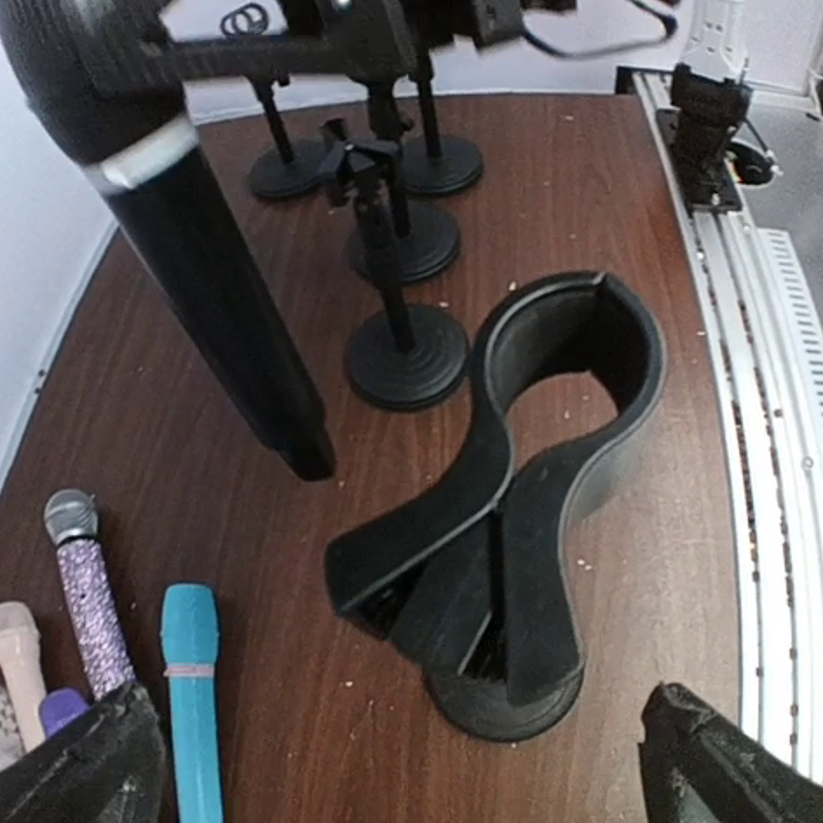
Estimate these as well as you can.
Vector, fingertips to the teal microphone, camera axes x right, y down, z forward, m. -> [-0.155, 0.083, 0.314]
